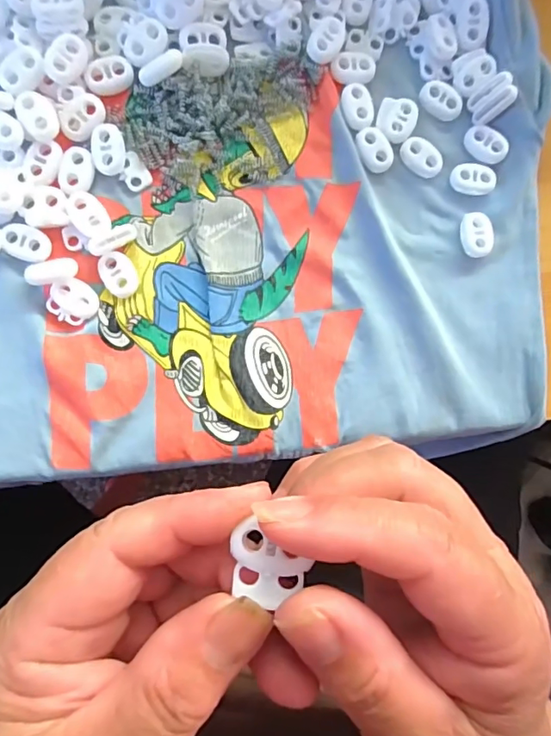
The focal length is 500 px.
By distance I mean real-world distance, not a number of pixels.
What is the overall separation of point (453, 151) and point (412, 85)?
0.038 metres

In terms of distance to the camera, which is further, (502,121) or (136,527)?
(502,121)

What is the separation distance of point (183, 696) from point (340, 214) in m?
0.205

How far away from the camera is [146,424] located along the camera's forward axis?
229 mm

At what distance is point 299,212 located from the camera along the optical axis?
0.242 metres

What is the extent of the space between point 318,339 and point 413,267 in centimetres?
5.9

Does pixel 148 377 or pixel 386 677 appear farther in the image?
pixel 148 377

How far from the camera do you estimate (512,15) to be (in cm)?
24.1

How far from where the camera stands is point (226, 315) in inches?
9.29

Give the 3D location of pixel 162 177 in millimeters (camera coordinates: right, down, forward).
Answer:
(-53, -90, 236)

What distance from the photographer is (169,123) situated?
0.234 meters

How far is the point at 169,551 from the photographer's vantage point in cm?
12.9

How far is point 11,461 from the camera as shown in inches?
8.78

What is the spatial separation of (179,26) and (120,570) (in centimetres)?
23.5

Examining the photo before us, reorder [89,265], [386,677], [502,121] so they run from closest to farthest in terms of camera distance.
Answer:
[386,677], [89,265], [502,121]

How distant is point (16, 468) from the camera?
0.223 meters

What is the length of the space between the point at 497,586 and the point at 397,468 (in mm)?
36

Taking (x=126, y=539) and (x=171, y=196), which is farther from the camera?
(x=171, y=196)

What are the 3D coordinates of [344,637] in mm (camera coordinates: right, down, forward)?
(17, 64, 119)

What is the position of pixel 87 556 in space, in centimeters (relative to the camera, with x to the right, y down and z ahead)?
(-4.8, 4.8, 12.8)

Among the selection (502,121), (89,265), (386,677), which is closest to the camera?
(386,677)

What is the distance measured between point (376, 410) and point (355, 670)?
13.5 cm

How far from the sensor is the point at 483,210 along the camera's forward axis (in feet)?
0.831
